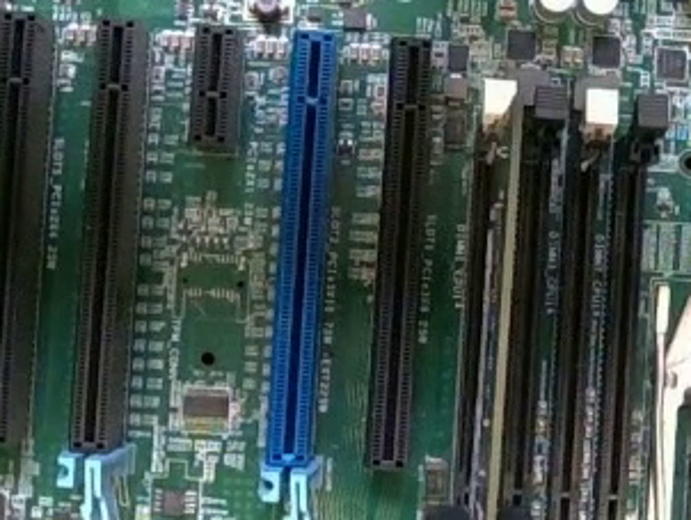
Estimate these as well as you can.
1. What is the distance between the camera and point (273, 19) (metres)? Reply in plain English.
The distance between the lens and point (273, 19) is 0.198 metres.
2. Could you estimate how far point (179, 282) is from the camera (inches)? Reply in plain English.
Point (179, 282) appears at a camera distance of 7.8 inches.
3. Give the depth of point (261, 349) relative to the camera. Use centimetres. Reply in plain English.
Point (261, 349) appears at a camera distance of 19.6 centimetres.
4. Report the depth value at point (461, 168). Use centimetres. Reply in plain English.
The camera is separated from point (461, 168) by 19.5 centimetres.
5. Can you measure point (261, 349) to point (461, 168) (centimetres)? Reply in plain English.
From point (261, 349) to point (461, 168) it is 5.8 centimetres.
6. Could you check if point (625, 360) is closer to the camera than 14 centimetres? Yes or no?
no
